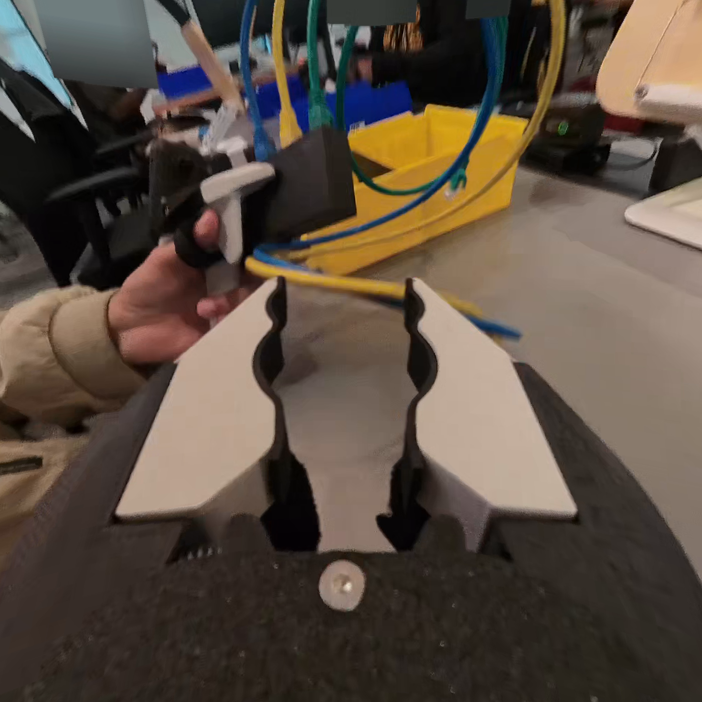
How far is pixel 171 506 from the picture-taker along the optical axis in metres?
0.07

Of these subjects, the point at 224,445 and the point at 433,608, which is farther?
the point at 224,445

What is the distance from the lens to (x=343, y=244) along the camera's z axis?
1.394ft

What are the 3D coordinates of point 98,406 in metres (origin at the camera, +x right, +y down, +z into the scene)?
(-0.230, 0.048, 0.354)

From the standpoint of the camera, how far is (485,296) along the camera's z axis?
37.7 centimetres

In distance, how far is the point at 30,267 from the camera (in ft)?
8.77

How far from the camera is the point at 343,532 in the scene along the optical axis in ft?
0.81

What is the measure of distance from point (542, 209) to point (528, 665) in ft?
1.74

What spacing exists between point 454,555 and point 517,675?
0.01 m

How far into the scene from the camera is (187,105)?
1656mm

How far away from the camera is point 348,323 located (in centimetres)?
39.3

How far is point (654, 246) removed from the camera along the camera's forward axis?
378mm

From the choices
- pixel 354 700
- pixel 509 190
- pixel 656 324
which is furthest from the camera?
pixel 509 190

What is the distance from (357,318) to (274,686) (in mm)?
359

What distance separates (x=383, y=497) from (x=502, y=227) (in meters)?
0.36

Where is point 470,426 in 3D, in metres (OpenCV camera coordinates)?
(0.024, 0.014, 0.078)

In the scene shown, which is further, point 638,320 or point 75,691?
point 638,320
